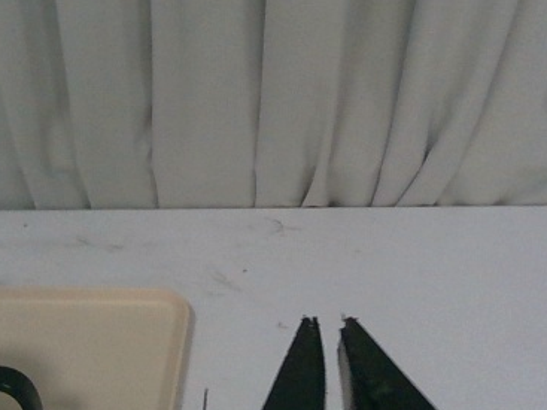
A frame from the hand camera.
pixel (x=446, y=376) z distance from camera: 43.3 centimetres
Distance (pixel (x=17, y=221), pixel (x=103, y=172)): 10.6 centimetres
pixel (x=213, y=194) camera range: 59.8 centimetres
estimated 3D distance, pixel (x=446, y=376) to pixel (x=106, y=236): 32.9 centimetres
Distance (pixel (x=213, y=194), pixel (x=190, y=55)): 15.3 centimetres
